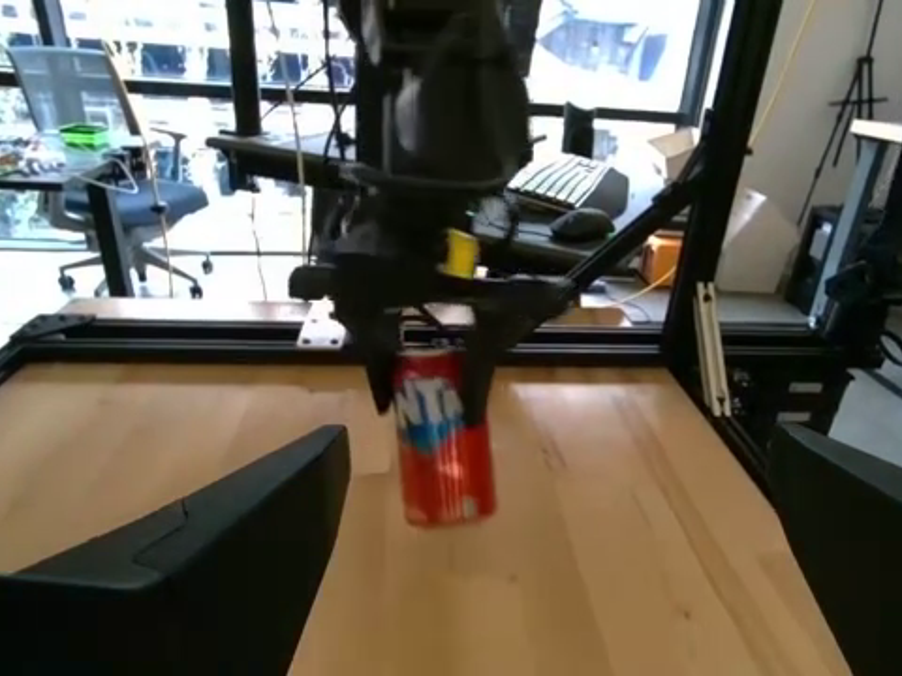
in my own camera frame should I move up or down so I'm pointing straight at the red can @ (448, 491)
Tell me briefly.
Nudge it down.

